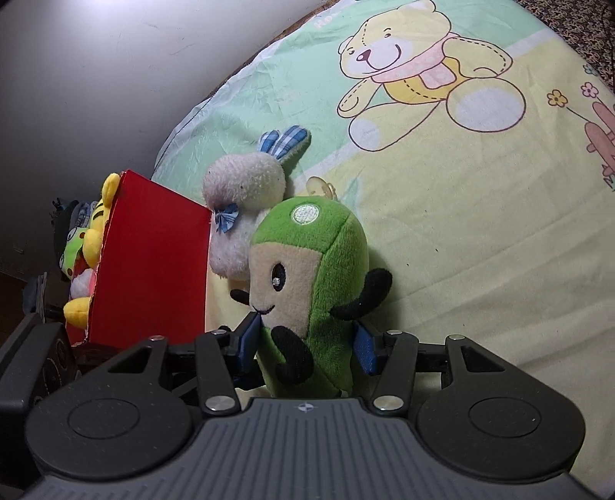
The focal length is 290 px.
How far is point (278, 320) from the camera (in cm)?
12.9
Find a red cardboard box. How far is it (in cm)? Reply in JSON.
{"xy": [152, 268], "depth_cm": 27.3}
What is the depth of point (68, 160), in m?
0.692
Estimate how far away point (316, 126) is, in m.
0.284
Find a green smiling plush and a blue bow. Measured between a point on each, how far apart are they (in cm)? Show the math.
Green smiling plush: at (312, 284), depth ≈ 12.7 cm
Blue bow: at (225, 217), depth ≈ 24.8 cm
Difference in the image plane ≈ 8.7 cm
Depth difference = 24.8 − 12.7 = 12.1 cm
Straight-line distance = √(difference in the image plane² + depth difference²) = √(8.7² + 12.1²) = 14.9 cm
